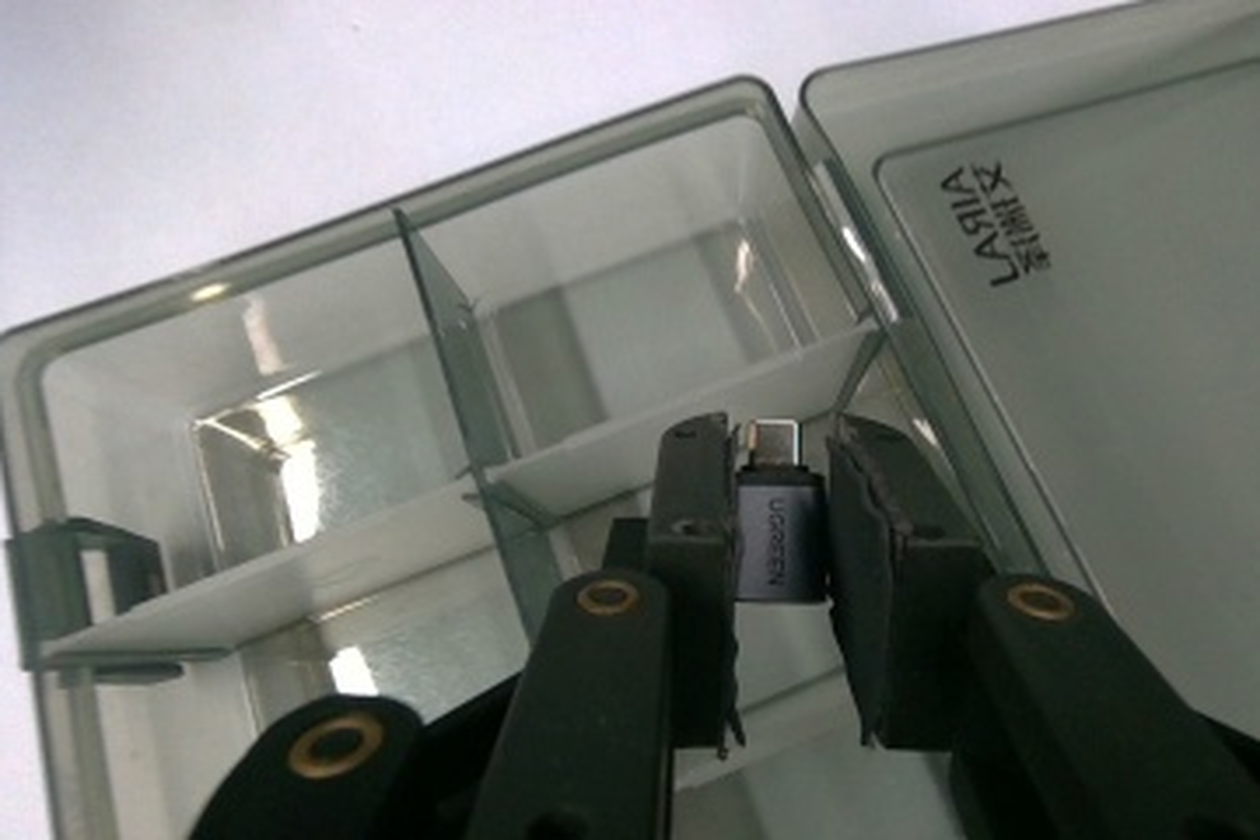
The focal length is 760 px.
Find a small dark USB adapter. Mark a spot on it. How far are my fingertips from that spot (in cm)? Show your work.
Where the fingertips would meet: at (762, 464), depth ~ 11.2 cm
Small dark USB adapter: at (778, 488), depth ~ 9.1 cm
Ahead = object depth - fingertip depth = 9.1 - 11.2 = -2.1 cm
Right of the fingertips ~ 0.0 cm
Down from the fingertips ~ 0.2 cm
Total distance = sqrt(ahead**2 + right**2 + down**2) = sqrt((-2.1)**2 + 0.0**2 + 0.2**2) = 2.1 cm
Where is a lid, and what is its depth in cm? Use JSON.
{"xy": [1139, 183], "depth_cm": 16.1}
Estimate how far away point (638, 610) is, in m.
0.068
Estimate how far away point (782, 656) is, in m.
0.140
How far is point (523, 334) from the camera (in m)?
0.159
